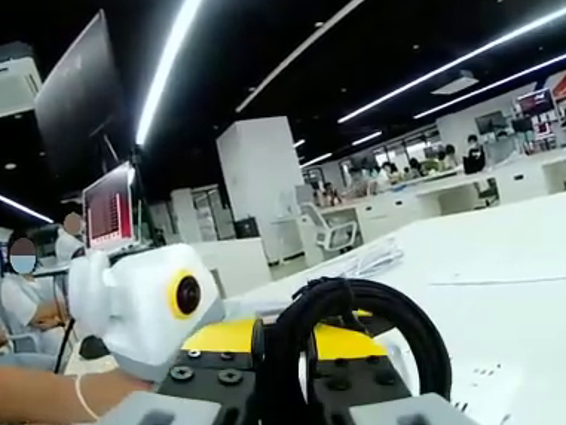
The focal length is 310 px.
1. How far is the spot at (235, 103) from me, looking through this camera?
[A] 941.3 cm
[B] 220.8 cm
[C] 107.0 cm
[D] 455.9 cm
[D] 455.9 cm
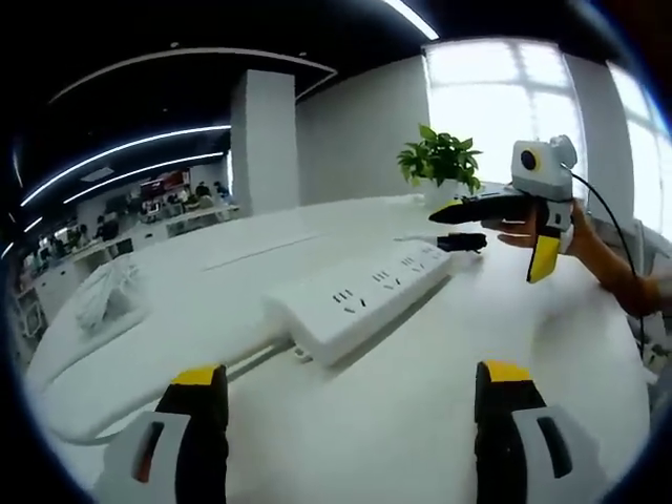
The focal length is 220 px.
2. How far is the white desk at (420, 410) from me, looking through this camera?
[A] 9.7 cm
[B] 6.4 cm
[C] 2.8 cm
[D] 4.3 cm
[A] 9.7 cm
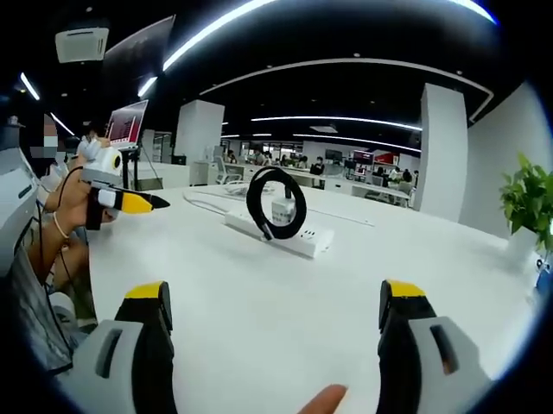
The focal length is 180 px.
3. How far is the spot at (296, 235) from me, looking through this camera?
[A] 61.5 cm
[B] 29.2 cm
[B] 29.2 cm
